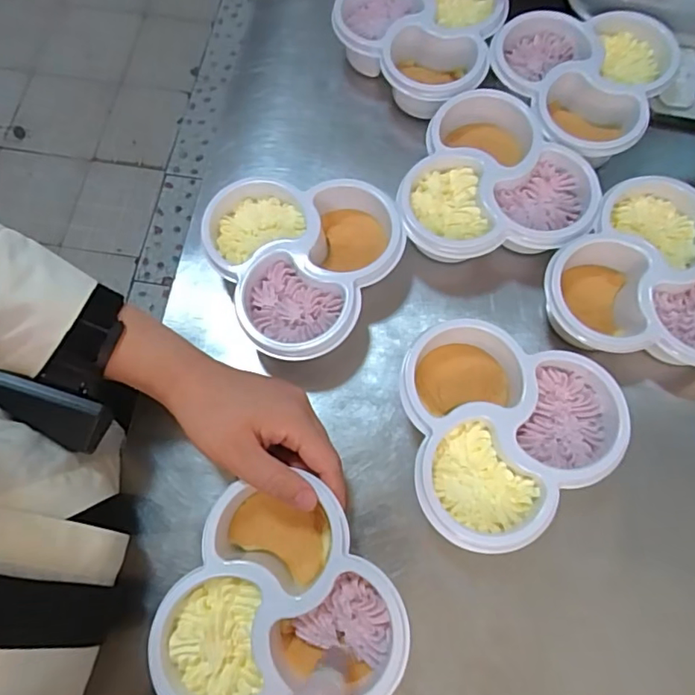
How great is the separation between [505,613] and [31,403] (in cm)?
32.0

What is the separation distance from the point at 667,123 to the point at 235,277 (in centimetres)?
37.5

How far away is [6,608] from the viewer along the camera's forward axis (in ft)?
0.844

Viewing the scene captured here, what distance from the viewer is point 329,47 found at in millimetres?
485

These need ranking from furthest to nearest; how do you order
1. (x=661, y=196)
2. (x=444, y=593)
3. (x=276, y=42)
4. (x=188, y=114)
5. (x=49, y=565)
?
(x=188, y=114)
(x=276, y=42)
(x=661, y=196)
(x=444, y=593)
(x=49, y=565)

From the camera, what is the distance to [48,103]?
1394 millimetres

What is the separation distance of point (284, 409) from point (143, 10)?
1.570 meters

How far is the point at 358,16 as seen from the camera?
465 millimetres

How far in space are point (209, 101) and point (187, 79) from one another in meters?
0.098

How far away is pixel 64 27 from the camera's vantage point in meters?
1.469

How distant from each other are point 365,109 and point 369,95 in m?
0.016

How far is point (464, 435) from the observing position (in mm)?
347

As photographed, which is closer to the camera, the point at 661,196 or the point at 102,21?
the point at 661,196

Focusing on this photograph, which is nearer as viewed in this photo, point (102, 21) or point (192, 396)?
point (192, 396)

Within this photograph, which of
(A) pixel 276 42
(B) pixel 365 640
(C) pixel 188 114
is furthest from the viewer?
(C) pixel 188 114

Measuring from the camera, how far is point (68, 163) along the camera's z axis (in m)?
1.339

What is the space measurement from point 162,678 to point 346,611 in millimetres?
108

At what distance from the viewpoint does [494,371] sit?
1.238 feet

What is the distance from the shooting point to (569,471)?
12.86 inches

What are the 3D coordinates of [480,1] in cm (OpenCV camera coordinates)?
(11.4, -29.6, 46.0)

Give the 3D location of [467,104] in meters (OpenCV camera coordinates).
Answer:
(0.094, -0.190, 0.422)

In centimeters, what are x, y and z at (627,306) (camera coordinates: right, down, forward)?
(19.6, -2.9, 37.8)
